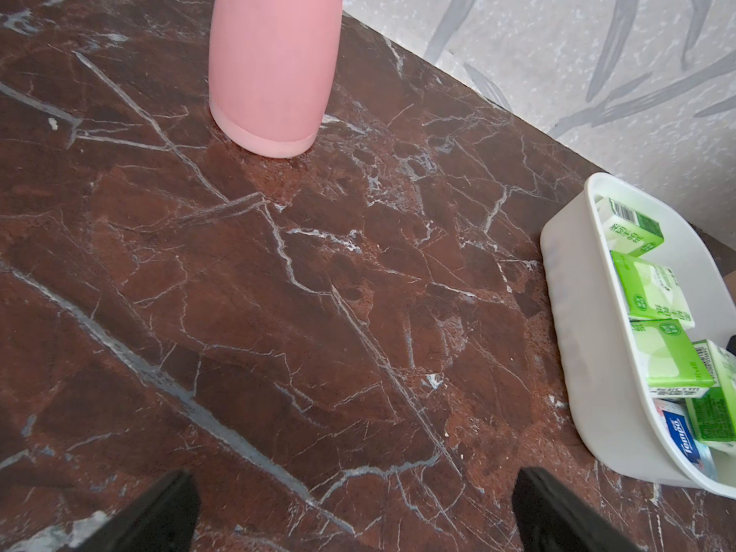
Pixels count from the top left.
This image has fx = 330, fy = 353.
In the camera view, is neither 'the gripper is left of the green packet at (676,373)' nor 'the green packet at (676,373) is right of the gripper' false?
Answer:
yes
Drag the green packet at (676,373) horizontally toward the nearest side edge of the frame. Which of its sides is at the front, left or right?
Answer:
right
Would tapping the white storage box at (619,427) from the left move it closer to the middle of the image?
Answer:
no
